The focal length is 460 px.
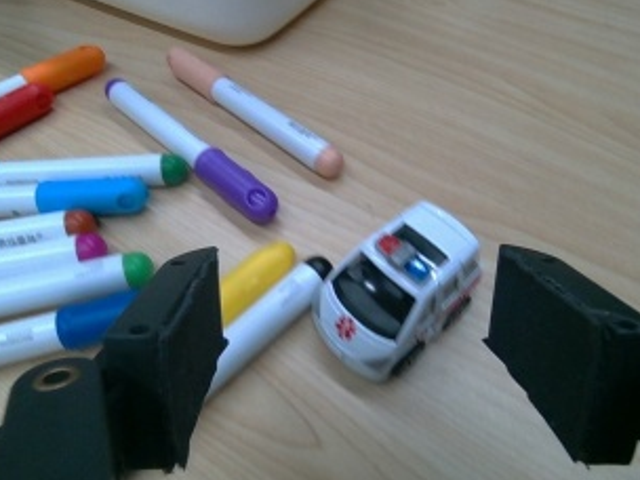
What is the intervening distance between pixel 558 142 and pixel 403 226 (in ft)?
0.447

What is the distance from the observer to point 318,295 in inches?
6.73

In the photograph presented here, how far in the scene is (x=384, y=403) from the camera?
0.540 ft

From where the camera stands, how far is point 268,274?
0.592 feet

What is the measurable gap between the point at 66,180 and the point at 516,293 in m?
0.205

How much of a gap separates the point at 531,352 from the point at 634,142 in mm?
218

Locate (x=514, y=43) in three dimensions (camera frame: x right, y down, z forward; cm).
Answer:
(12.8, -12.9, 30.1)

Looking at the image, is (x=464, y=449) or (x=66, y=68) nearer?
(x=464, y=449)

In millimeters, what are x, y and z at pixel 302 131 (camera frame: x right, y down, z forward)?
(-9, -54, 230)

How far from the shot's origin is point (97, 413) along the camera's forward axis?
0.057 metres

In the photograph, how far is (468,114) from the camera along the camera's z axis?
0.257 metres

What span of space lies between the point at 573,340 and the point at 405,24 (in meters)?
0.291

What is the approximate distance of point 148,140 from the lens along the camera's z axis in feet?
0.804

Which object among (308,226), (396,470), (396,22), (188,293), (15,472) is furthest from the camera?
(396,22)

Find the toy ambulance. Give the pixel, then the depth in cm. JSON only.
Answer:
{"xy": [403, 287], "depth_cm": 15.2}

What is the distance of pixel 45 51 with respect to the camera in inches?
11.61

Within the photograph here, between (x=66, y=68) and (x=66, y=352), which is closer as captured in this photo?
(x=66, y=352)

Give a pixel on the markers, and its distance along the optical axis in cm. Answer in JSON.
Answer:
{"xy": [7, 245], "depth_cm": 18.7}

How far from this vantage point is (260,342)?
0.169 metres
